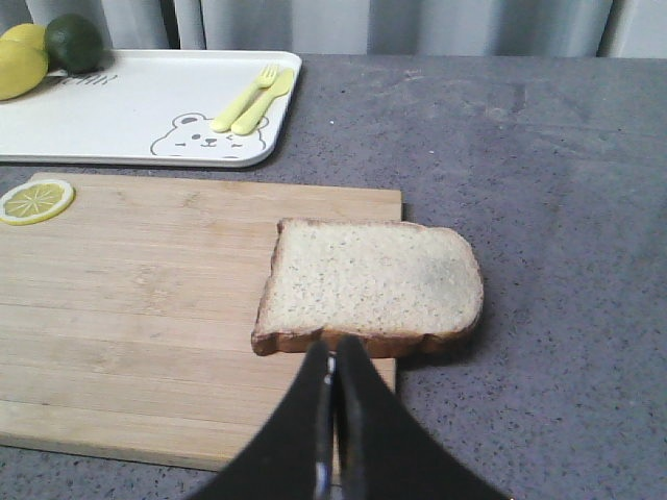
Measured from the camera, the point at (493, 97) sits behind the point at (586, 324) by 25.5 centimetres.
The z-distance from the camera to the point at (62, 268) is 36.7 centimetres.
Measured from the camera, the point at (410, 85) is 62.2 centimetres away.
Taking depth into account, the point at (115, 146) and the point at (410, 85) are 34.2 centimetres apart.
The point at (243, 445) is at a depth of 26.5 centimetres.
